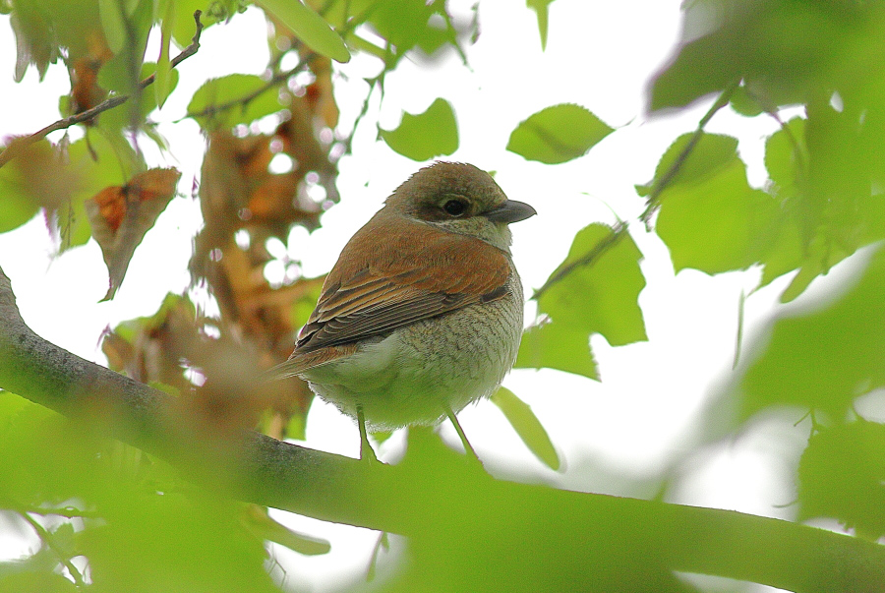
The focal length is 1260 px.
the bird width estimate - 7.8 cm
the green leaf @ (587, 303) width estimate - 4.8 cm
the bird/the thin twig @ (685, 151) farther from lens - The bird
